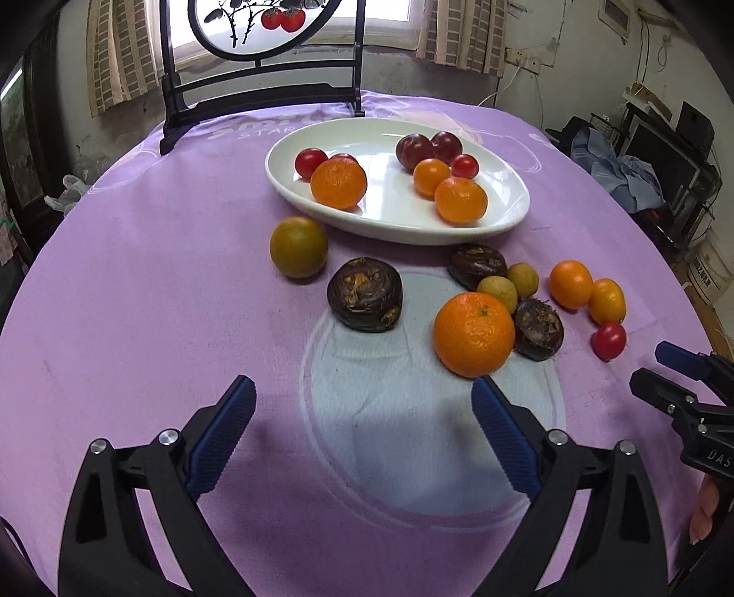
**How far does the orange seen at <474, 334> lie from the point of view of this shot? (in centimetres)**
I'd estimate 12.8 centimetres.

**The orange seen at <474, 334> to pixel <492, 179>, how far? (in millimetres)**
About 226 millimetres.

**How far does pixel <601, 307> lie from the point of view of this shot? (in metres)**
It's 0.161 metres away.

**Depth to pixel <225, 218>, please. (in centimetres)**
It's 22.1 centimetres away.

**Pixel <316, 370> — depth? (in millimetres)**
Estimated at 146 millimetres.

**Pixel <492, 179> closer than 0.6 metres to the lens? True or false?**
true

